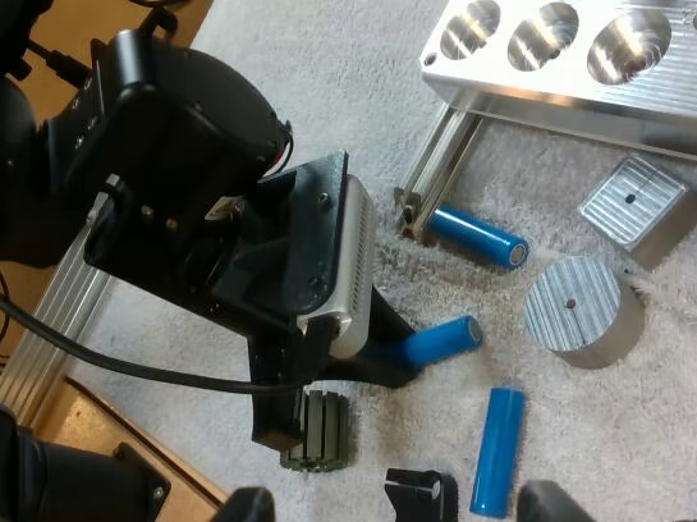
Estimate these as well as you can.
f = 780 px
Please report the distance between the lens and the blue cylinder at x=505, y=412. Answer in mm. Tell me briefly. The range from the camera to the blue cylinder at x=505, y=412 is 397 mm.
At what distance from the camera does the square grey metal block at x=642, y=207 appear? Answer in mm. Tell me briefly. The range from the camera to the square grey metal block at x=642, y=207 is 372 mm.
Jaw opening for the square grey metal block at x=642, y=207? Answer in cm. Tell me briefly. The real-world width of the square grey metal block at x=642, y=207 is close to 4.5 cm.
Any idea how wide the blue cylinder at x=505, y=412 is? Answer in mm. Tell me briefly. A grasp on the blue cylinder at x=505, y=412 requires a jaw opening of about 18 mm.
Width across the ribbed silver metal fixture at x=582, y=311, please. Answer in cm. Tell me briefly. To fit around the ribbed silver metal fixture at x=582, y=311, the fingers should spread 5.6 cm.
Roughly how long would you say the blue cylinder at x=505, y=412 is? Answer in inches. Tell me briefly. The actual length of the blue cylinder at x=505, y=412 is close to 2.5 in.
